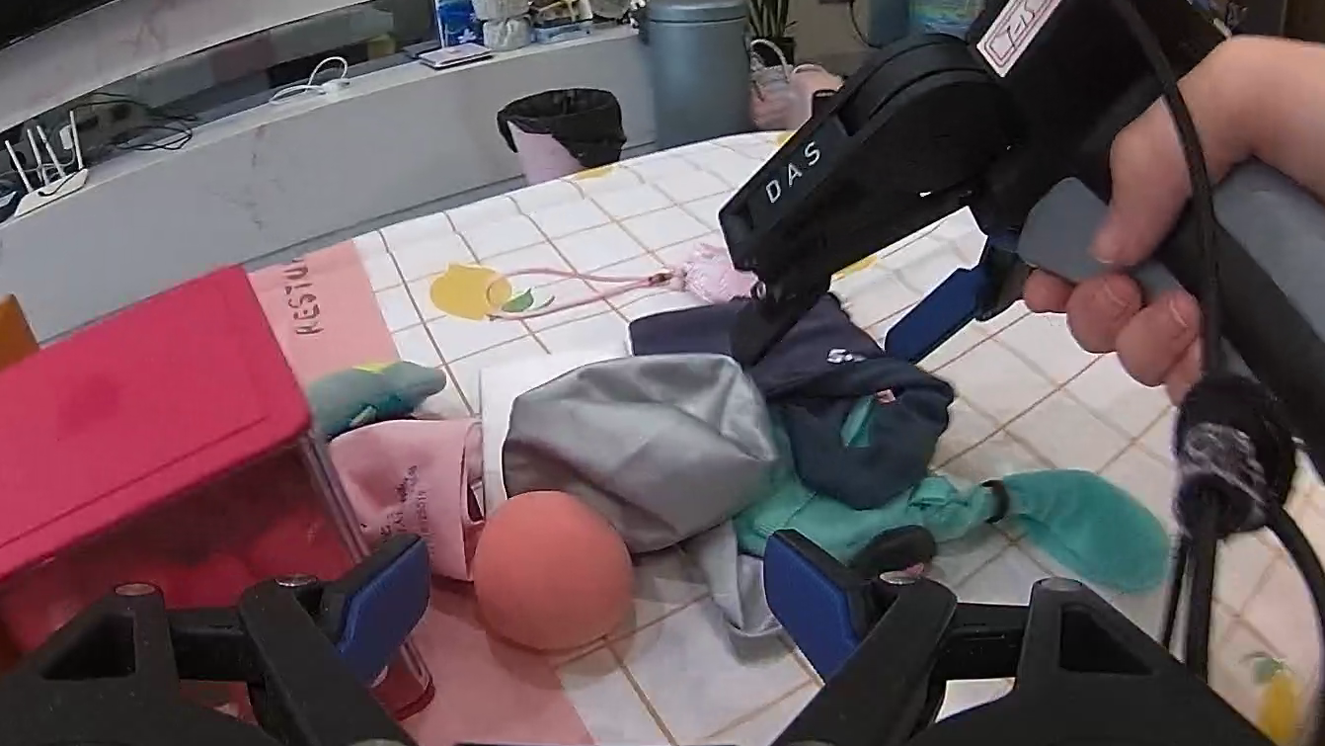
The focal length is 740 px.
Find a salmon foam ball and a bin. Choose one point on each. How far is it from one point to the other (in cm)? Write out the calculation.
Salmon foam ball: at (554, 570), depth ≈ 20.8 cm
Bin: at (564, 130), depth ≈ 136.3 cm
Offset in the image plane ≈ 51.8 cm
Depth offset = 136.3 − 20.8 = 115.5 cm
Straight-line distance = √(offset in the image plane² + depth offset²) = √(51.8² + 115.5²) = 126.6 cm
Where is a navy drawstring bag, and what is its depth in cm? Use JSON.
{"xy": [850, 392], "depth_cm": 24.3}
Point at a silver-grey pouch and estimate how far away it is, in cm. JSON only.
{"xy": [643, 437], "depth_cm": 21.9}
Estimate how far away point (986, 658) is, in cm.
8.3
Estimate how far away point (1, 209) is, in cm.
125.9
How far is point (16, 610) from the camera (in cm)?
13.2
